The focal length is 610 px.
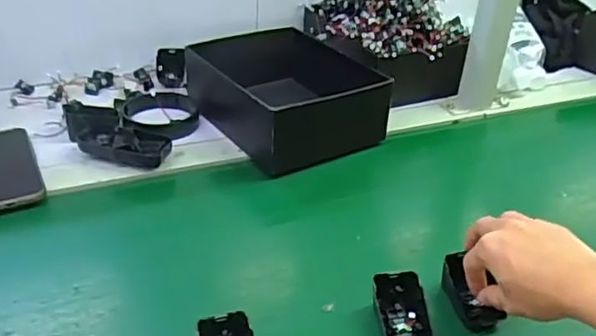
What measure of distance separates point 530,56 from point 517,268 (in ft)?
2.036

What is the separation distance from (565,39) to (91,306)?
0.911 metres

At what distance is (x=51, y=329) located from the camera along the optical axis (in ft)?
1.687

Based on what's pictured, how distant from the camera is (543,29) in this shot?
1061 millimetres

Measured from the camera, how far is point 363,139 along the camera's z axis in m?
0.780

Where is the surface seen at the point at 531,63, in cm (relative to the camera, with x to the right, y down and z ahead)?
(37.8, -17.0, 98.4)

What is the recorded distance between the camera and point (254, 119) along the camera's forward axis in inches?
28.24

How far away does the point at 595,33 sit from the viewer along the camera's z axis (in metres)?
1.025

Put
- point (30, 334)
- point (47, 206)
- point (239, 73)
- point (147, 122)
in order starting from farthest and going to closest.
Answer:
point (239, 73) → point (147, 122) → point (47, 206) → point (30, 334)

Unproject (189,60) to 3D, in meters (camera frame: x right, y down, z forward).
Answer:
(-0.146, -0.145, 0.821)

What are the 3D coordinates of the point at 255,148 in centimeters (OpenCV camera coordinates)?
(-5.1, -2.4, 73.8)

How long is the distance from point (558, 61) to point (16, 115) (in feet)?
2.849

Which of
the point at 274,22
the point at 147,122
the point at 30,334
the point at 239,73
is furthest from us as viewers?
the point at 274,22

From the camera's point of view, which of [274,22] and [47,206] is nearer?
[47,206]

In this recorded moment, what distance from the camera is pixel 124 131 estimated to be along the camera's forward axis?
756mm

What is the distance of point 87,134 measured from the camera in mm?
735

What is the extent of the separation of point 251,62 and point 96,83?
0.229 meters

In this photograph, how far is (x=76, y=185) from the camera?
2.238 ft

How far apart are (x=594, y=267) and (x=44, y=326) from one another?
1.431ft

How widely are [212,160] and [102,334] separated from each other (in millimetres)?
283

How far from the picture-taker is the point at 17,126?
77.7 cm

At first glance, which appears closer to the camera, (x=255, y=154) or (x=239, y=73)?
(x=255, y=154)

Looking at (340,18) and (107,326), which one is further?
(340,18)
